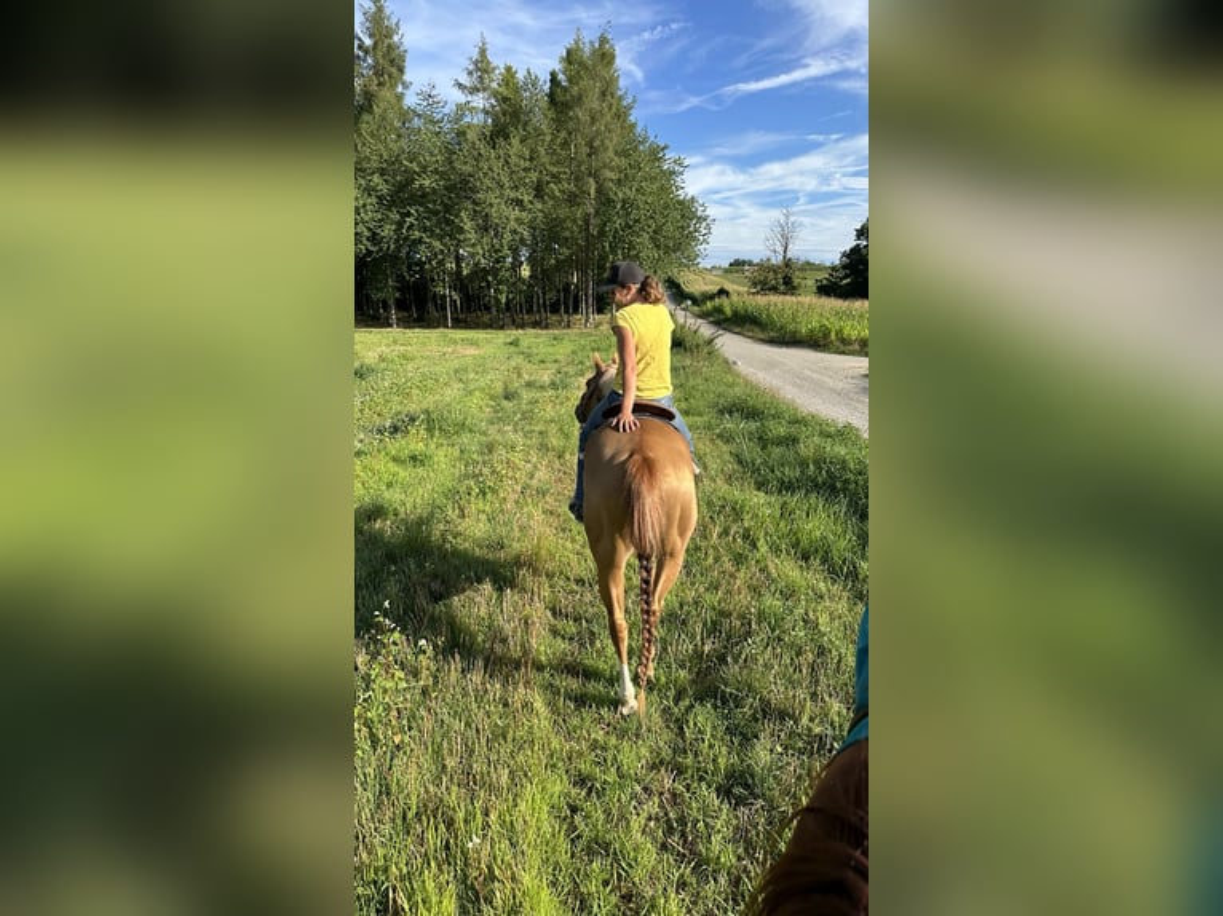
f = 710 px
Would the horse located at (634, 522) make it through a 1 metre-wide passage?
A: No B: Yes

B

